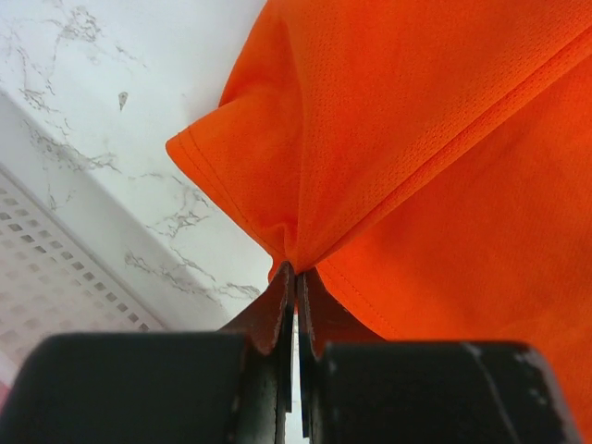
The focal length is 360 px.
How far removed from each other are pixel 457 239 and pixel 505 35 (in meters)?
0.097

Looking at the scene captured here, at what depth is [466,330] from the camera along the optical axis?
20.1 centimetres

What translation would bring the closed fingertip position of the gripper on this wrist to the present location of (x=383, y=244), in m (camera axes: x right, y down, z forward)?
(0.046, -0.007, 0.048)

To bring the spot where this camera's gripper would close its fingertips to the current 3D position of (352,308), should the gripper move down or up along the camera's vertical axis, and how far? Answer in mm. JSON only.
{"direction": "down", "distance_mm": 31}

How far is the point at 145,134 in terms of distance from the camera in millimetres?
218

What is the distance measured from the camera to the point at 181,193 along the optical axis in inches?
8.91

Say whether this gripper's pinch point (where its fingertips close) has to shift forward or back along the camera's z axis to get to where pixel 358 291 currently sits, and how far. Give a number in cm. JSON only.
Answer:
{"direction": "forward", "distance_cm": 6.0}

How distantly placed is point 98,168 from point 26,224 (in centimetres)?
6.4

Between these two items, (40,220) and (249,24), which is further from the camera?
(40,220)

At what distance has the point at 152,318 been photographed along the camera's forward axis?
274mm

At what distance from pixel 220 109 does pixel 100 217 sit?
14.0cm

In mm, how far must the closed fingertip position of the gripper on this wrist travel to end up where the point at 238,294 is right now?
106

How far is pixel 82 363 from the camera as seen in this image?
0.106ft

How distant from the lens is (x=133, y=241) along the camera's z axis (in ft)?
0.837

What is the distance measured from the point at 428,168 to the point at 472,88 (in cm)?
3.2

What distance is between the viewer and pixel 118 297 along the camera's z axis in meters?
0.261

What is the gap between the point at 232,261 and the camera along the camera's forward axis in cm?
23.4

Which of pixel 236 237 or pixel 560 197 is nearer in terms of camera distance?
pixel 560 197

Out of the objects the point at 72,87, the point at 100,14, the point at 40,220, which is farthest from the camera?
the point at 40,220

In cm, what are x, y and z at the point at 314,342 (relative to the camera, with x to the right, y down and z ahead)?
(0.2, 2.3, 7.1)

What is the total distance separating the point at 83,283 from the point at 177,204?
0.088 metres

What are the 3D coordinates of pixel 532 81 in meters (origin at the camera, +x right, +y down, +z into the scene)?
(0.077, -0.047, 0.120)

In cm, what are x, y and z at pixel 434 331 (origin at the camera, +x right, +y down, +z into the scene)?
(7.6, 6.2, 20.7)

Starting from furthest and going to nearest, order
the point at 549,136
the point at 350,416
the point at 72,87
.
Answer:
the point at 72,87 > the point at 549,136 > the point at 350,416

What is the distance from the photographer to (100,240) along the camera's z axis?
0.265m

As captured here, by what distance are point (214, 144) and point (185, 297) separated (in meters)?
0.134

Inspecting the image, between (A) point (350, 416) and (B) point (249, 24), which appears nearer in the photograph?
(A) point (350, 416)
